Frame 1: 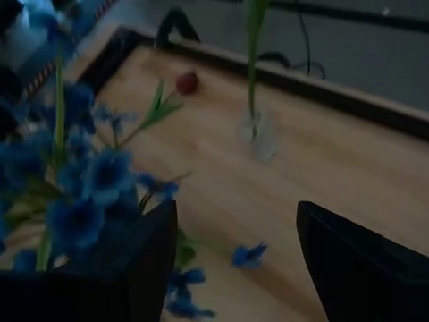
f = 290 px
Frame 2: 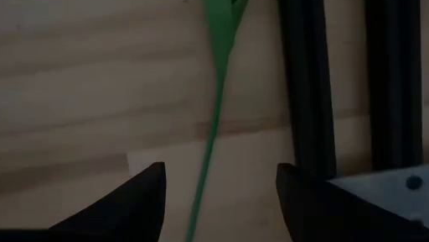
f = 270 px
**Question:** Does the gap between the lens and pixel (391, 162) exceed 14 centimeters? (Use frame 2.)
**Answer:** Yes.

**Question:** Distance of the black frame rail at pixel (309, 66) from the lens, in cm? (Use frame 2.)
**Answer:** 17.3 centimeters.

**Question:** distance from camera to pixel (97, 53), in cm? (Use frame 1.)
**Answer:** 73.1 centimeters.

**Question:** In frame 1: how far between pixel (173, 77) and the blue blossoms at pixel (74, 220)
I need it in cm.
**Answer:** 47.9 centimeters.

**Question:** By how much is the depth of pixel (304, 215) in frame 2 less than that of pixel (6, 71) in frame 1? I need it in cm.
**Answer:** 34.1 centimeters.

